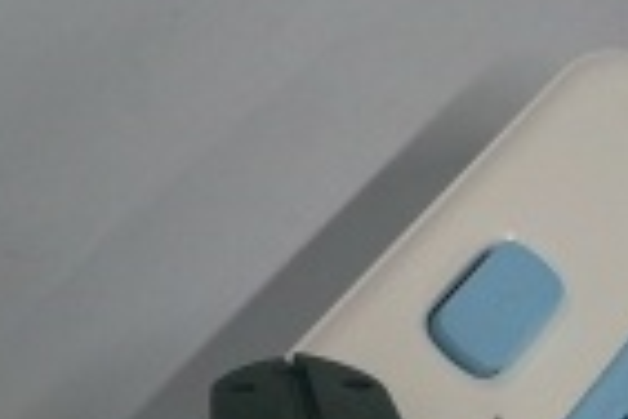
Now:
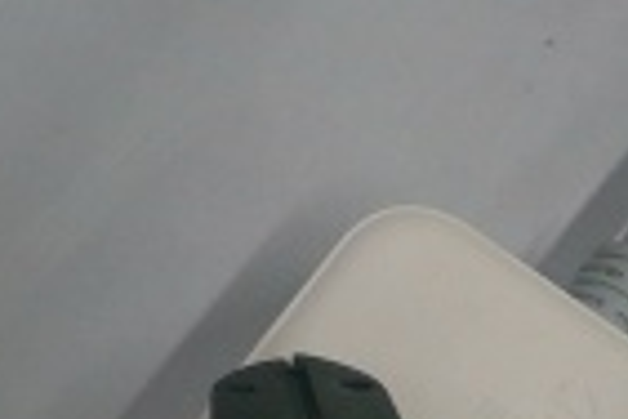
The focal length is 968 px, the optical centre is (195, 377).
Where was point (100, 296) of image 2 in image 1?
[298, 130]
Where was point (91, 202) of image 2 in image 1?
[293, 49]
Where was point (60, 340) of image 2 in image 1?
[260, 164]
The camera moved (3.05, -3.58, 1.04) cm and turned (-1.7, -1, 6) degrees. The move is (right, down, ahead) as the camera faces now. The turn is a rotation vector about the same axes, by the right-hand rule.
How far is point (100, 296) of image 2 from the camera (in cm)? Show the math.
Match in image 1: (298, 130)
Lens distortion: small
Without the rotation = (298, 130) rotated by (1.7, 1, -6) degrees = (288, 88)
Shift in y = 88 - 296 = -208 px
Pixels from centre = 88 - 377 = -289 px
Depth = (focal length × move down - pixels from centre × move ahead) / shift = (968 × (-3.58) - (-289) × 1.04) / (-208) = (-3465.44 - (-300.56)) / (-208) = -3164.88 / (-208) = 15.2 cm
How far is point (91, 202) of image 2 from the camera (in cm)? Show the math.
Match in image 1: (293, 49)
Lens distortion: small
Without the rotation = (293, 49) rotated by (1.7, 1, -6) degrees = (274, 7)
Shift in y = 7 - 202 = -195 px
Pixels from centre = 7 - 377 = -370 px
Depth = (focal length × move down - pixels from centre × move ahead) / shift = (968 × (-3.58) - (-370) × 1.04) / (-195) = (-3465.44 - (-384.8)) / (-195) = -3080.64 / (-195) = 15.8 cm
